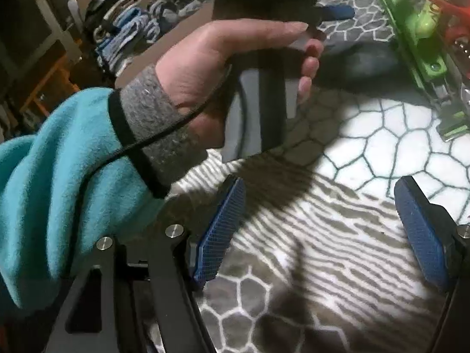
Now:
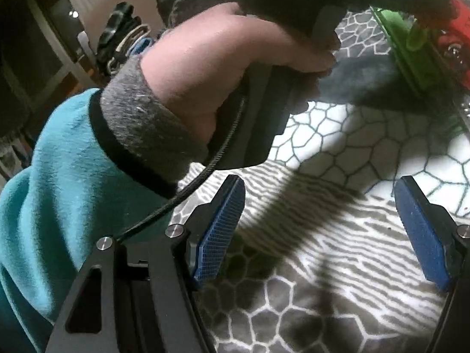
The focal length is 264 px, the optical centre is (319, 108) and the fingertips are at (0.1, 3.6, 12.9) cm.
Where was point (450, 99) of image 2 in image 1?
[457, 95]
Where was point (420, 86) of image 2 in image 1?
[423, 78]
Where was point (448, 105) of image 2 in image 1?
[454, 101]
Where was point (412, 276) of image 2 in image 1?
[405, 288]
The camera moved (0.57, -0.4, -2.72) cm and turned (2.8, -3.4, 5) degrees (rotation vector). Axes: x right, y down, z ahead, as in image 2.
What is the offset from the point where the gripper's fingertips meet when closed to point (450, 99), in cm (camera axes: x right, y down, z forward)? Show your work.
Same point in image 1: (457, 95)
Lens distortion: large, but it has little effect on this depth
Without the rotation = (457, 95) rotated by (-2.8, 3.4, -5) degrees = (476, 95)
Disparity in x = 476 - 450 = 26 px
Pixels from centre = 476 - 319 = 157 px
Depth = (focal length · move right - pixels from centre · move ahead) / disparity = (264 · 0.57 - 157 · (-2.72)) / 26 = (150.48 - (-427.04)) / 26 = 577.52 / 26 = 22.2 cm
Right of the camera ≈ 12.1 cm
Down from the camera ≈ -0.8 cm
Offset = (right, down, depth) - fingertips = (12.1, -0.8, 22.2) - (0.1, 3.6, 12.9) = (12.0, -4.4, 9.3) cm
Between the fingers? no
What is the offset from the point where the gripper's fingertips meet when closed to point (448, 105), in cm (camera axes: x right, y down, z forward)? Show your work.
Same point in image 1: (454, 101)
Lens distortion: large, but it has little effect on this depth
Without the rotation = (454, 101) rotated by (-2.8, 3.4, -5) degrees = (474, 101)
Disparity in x = 474 - 448 = 26 px
Pixels from centre = 474 - 319 = 155 px
Depth = (focal length · move right - pixels from centre · move ahead) / disparity = (264 · 0.57 - 155 · (-2.72)) / 26 = (150.48 - (-421.6)) / 26 = 572.08 / 26 = 22.0 cm
Right of the camera ≈ 11.7 cm
Down from the camera ≈ -0.3 cm
Offset = (right, down, depth) - fingertips = (11.7, -0.3, 22.0) - (0.1, 3.6, 12.9) = (11.6, -3.9, 9.1) cm
Between the fingers? no
